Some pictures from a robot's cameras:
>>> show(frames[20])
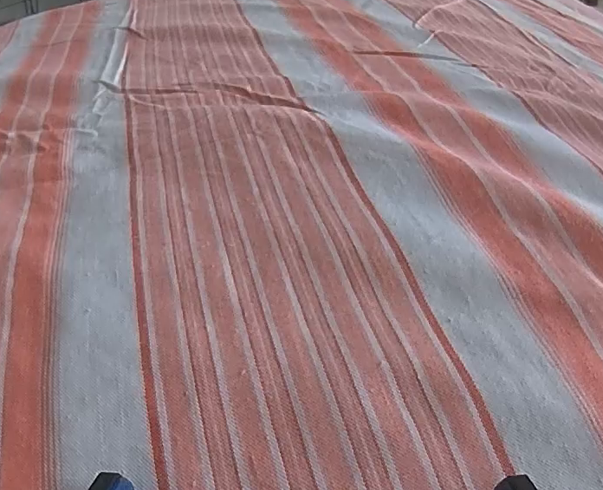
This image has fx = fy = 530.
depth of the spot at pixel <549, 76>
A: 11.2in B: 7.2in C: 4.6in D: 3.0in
A
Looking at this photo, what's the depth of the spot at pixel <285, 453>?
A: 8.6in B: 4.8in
B
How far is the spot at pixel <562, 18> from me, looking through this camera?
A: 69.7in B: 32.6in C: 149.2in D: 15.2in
D
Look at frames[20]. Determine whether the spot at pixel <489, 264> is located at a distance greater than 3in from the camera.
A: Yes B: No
A
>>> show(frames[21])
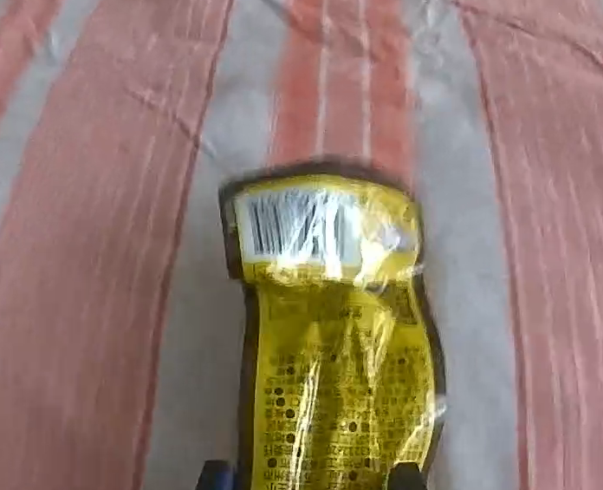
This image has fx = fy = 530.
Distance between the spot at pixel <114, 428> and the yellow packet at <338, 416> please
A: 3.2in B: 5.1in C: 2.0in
A
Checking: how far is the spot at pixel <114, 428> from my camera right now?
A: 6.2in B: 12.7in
A
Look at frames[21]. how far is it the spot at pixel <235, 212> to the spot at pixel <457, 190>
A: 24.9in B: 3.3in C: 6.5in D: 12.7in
B
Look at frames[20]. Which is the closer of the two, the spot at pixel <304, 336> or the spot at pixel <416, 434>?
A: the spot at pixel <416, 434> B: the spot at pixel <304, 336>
A
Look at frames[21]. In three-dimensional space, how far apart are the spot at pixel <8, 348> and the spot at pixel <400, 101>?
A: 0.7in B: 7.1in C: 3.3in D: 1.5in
B
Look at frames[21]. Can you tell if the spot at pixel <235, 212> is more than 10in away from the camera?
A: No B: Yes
A
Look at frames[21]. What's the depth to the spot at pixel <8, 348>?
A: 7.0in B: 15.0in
A
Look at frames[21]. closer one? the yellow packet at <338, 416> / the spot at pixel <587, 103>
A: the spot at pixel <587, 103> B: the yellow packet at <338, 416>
B
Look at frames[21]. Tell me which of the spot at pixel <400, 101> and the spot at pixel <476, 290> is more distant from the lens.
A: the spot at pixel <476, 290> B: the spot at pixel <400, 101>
B
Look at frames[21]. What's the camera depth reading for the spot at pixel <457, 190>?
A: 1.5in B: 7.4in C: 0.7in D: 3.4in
B
